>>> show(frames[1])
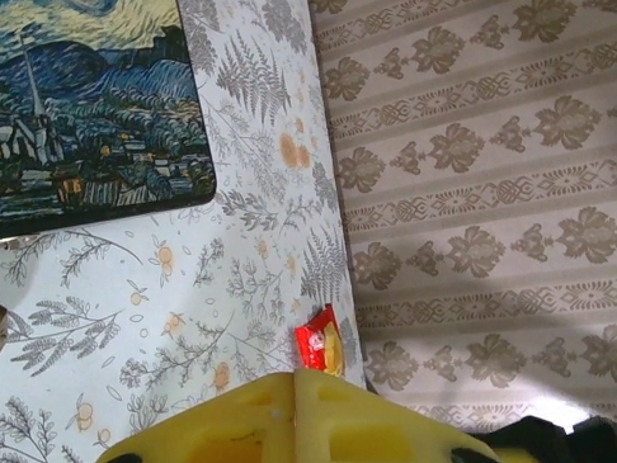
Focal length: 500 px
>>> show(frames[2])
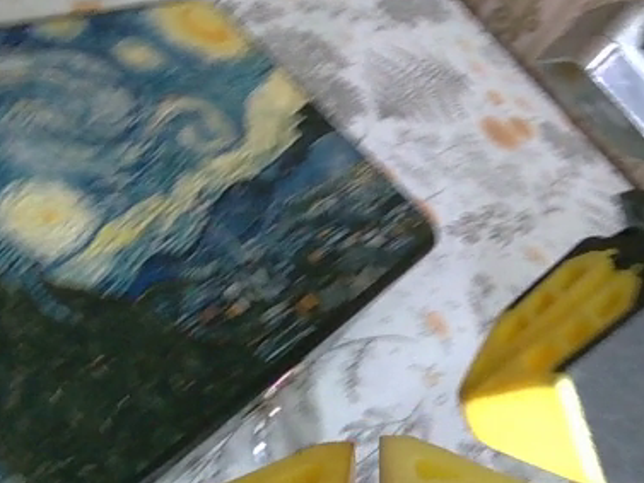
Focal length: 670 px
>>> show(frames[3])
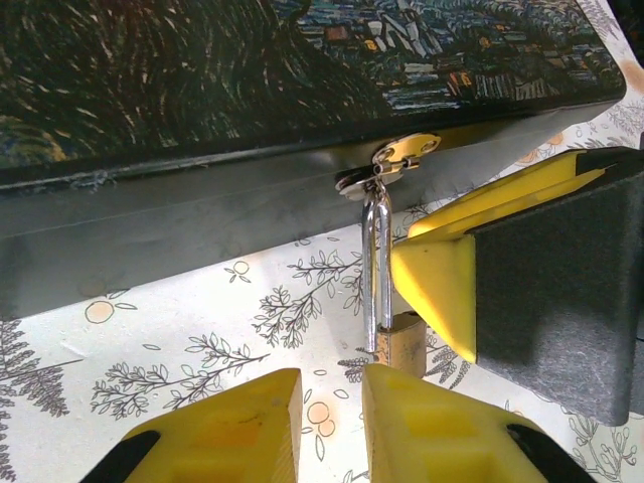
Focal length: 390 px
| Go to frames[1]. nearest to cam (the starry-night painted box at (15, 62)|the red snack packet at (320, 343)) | The starry-night painted box |
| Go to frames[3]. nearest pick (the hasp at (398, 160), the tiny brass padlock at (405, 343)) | The hasp |
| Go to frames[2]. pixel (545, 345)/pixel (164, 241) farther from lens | Pixel (164, 241) |
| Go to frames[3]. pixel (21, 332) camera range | 4.9 inches |
